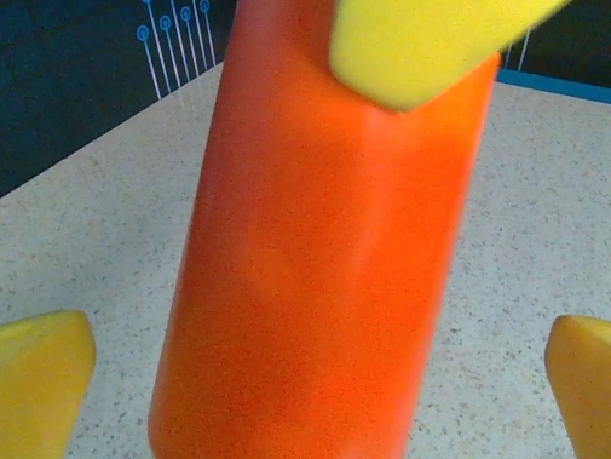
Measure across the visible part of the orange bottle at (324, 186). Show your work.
True size: about 4.5 cm
Endpoints: (205, 158), (458, 218)
Size in the image = sqrt((458 - 205)^2 + (218 - 158)^2) = 260 px
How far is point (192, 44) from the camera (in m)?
0.62
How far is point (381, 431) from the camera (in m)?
0.08
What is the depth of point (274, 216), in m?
0.07
